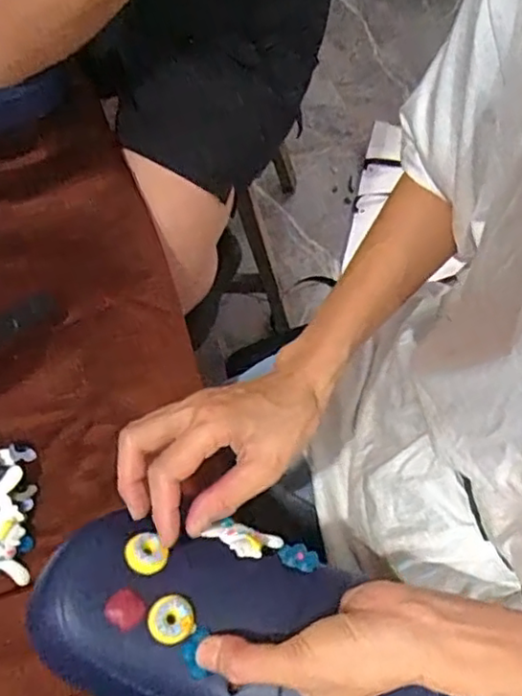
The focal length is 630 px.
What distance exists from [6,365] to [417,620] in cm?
36.6

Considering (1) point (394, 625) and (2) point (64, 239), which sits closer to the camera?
(1) point (394, 625)

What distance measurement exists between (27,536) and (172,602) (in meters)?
0.162

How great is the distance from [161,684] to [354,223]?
115.3cm

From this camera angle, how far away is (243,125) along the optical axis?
71.4cm

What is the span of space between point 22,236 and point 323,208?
2.979ft

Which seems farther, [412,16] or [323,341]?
[412,16]

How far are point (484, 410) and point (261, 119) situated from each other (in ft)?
1.664

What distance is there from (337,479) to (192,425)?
0.230 m

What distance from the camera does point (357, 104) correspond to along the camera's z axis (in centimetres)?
154.5

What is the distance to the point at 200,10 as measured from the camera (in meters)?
0.616

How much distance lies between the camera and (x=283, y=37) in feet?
2.237

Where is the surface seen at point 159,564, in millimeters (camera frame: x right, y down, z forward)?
(-59, 126, 376)

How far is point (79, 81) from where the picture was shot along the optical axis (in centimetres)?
65.3

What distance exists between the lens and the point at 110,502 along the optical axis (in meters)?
0.486

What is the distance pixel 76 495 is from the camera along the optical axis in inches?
19.23

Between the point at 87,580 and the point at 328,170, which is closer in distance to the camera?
the point at 87,580

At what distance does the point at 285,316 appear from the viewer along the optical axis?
1.265 meters

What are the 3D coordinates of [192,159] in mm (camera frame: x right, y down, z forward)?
(-77, -213, 711)

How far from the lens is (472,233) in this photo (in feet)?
1.408

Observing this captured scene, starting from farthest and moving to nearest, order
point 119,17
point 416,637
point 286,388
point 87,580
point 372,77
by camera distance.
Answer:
point 372,77 → point 119,17 → point 286,388 → point 87,580 → point 416,637

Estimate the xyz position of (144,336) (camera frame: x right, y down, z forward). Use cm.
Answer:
(-10.2, -1.0, 55.7)

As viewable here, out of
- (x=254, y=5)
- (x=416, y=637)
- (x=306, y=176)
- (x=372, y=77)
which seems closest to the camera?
(x=416, y=637)
